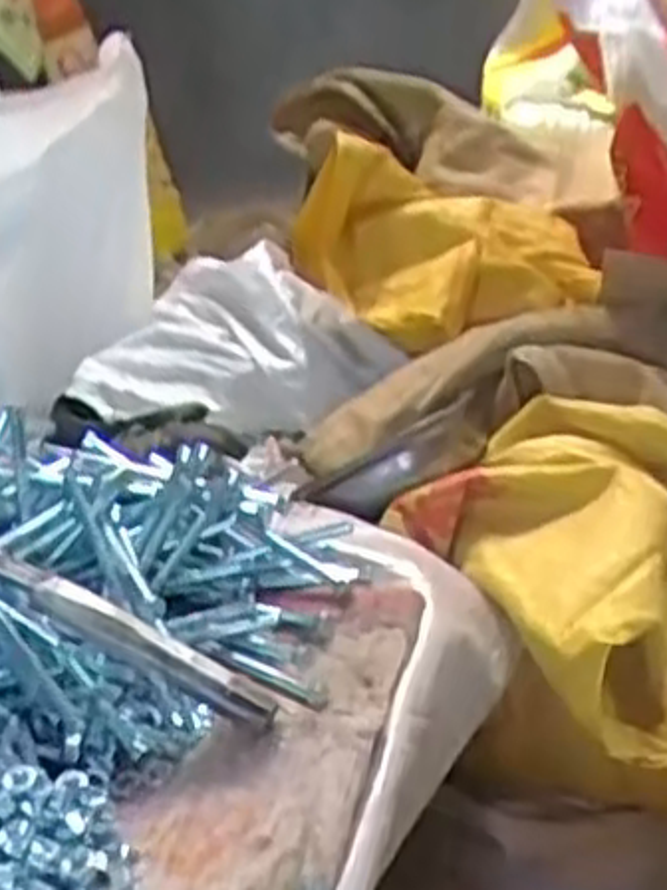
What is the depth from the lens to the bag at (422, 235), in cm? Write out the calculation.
Opposite edges: (310, 187), (595, 301)
Real size across the line of sight ≈ 22.6 cm
Size in pixels = √((595 - 310)² + (301 - 187)²) = 307 px
Focal length ≈ 1210 px
Distance = focal length × real size / size in pixels = 1210 × 22.6 / 307 = 89.1 cm
